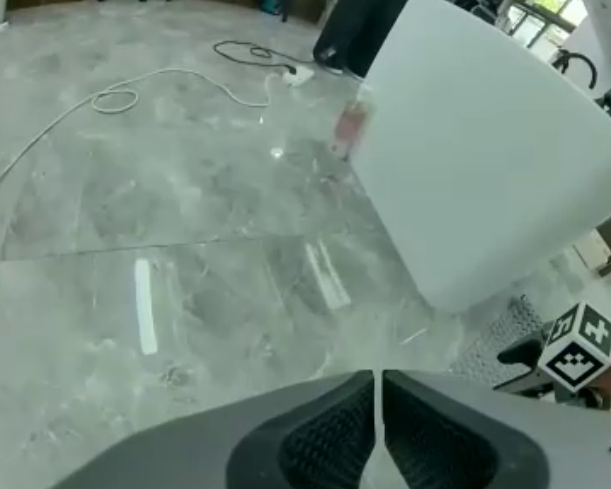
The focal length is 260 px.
Q: Looking at this photo, what's the depth of the surface at (247, 162) in cm? Digits only.
A: 73.1
Q: How far is the surface at (247, 162) to the surface at (174, 329) in cm? Digits only.
A: 47.8
Q: the surface at (405, 363) further than 100 centimetres from cam
Write 1 for yes and 0 for no.
A: 0
Q: More than 100 centimetres between the camera and the surface at (359, 183)? Write 1 for yes and 0 for no.
A: 0
Q: Is it the surface at (506, 310) or the surface at (596, 261) that's closer to the camera?
A: surface at (506, 310)
Q: How far away does the surface at (174, 329) sit from the point where this was shot in cm? Digits only.
A: 44.5
Q: how about the surface at (334, 91), is it farther than 70 centimetres from the camera
Write 1 for yes and 0 for no.
A: 1
